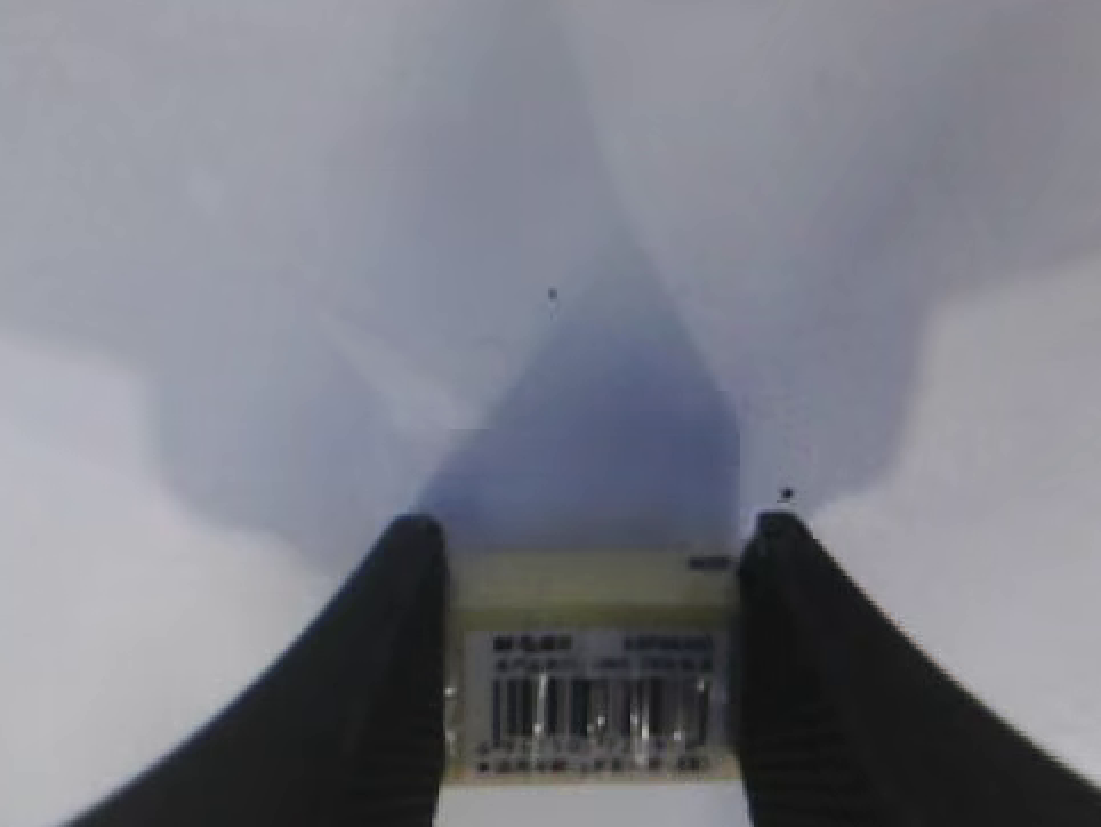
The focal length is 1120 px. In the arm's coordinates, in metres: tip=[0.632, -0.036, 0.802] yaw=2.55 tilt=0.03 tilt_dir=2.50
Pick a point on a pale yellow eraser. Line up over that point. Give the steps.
Pale yellow eraser: at (588, 691)
Going straight down, the gripper lands at: (587, 548)
Offset right in the picture ≈ 0.001 m
Offset up in the picture ≈ -0.008 m
Picture right, in the arm's axes = (cos(yaw), sin(yaw)) = (cos(2.55), sin(2.55)) = (-0.830, 0.558)
Picture up, in the arm's axes = (-sin(yaw), cos(yaw)) = (-0.558, -0.830)
Move = offset right · picture right + offset up · picture up = 0.001 · (-0.830, 0.558) + (-0.008) · (-0.558, -0.830) = (0.004, 0.007) m
Goal = tip + move = (0.632, -0.036) + (0.004, 0.007) = (0.636, -0.029) m
Distance to move = √(0.004² + 0.007²) = 0.008 m
Lined up already (within 0.02 m)? 0.008 < 0.02, so yes
